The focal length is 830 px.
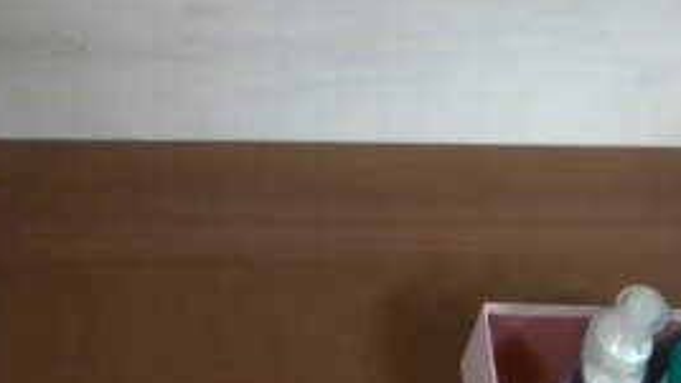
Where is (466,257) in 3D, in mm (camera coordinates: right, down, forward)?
(121, 63, 799)

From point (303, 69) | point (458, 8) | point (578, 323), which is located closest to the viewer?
point (578, 323)

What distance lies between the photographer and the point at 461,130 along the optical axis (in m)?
0.884

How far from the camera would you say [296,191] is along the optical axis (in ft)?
2.760

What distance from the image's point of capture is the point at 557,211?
2.774 feet

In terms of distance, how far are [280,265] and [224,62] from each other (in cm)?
20.4

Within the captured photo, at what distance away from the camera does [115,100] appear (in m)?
0.828

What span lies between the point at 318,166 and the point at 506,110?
0.674ft

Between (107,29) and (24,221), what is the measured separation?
0.203 m

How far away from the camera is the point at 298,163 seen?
0.866m

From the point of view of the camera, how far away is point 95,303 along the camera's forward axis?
29.03 inches

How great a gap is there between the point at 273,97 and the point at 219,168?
0.092 metres

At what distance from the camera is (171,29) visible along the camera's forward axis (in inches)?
30.10

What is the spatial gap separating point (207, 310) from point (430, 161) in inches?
11.47

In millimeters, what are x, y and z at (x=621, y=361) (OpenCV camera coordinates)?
(202, 122, 596)

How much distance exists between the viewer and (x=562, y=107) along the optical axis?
864 mm

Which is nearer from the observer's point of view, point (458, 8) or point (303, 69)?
point (458, 8)

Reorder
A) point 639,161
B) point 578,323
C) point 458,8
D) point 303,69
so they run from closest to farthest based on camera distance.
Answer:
point 578,323 < point 458,8 < point 303,69 < point 639,161

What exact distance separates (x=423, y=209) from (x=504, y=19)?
0.203 meters

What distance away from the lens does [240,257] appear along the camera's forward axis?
0.781 meters

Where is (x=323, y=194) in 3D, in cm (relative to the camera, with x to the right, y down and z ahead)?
(-1.7, 0.2, 84.1)

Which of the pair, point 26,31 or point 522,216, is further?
point 522,216

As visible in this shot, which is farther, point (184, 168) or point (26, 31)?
point (184, 168)
